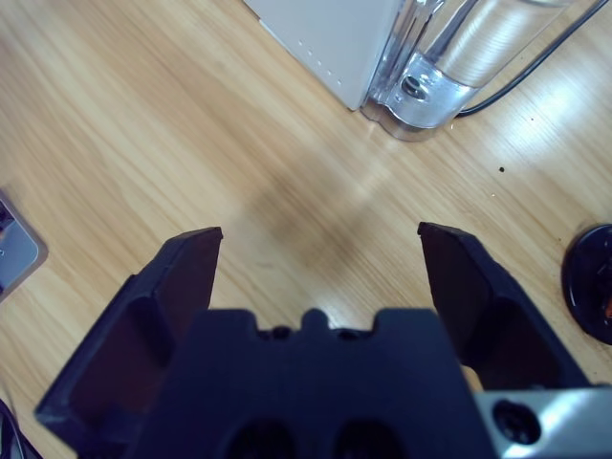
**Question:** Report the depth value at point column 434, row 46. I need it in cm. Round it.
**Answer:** 17 cm

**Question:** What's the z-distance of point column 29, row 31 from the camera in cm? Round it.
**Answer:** 25 cm

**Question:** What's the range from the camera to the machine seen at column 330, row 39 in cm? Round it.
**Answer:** 21 cm

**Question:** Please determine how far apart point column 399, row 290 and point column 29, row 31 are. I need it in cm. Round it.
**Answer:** 42 cm

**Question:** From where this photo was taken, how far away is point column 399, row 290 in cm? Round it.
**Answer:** 24 cm

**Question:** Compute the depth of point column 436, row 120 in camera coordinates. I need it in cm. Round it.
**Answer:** 23 cm

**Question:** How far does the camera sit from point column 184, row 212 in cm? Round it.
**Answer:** 24 cm

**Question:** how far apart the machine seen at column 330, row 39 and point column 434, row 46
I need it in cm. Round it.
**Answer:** 8 cm

